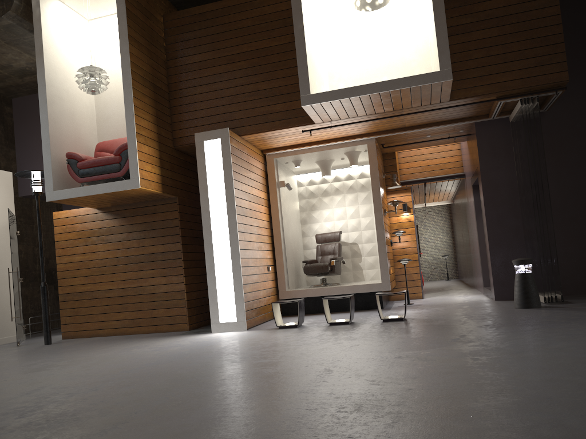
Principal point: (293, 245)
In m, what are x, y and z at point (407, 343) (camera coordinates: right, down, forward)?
(1.14, 0.98, 5.04)

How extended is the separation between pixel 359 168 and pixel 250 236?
11.5 feet

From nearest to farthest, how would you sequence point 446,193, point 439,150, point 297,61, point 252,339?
point 252,339 < point 297,61 < point 439,150 < point 446,193

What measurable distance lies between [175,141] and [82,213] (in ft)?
6.98

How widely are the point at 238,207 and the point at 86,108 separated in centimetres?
335

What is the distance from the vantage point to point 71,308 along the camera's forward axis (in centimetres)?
889

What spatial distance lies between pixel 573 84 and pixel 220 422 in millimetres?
8148

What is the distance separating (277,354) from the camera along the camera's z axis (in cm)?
513

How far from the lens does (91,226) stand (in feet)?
29.0

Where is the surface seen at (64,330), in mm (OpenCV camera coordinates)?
(-4023, 1502, 8918)

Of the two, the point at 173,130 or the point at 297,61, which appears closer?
the point at 297,61

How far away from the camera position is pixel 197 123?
27.5 ft

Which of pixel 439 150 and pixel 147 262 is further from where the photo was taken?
pixel 439 150

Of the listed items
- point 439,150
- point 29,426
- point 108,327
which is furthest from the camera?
point 439,150

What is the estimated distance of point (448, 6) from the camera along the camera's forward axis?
741 centimetres

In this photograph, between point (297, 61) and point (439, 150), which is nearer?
point (297, 61)

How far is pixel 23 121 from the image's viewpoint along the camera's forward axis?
425 inches

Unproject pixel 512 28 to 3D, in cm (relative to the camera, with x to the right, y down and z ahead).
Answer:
(311, -307, 719)

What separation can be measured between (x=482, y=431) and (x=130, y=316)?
7227 mm

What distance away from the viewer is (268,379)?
3.96m

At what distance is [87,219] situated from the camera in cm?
886

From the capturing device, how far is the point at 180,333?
8051mm

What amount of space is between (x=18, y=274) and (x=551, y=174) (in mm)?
9023
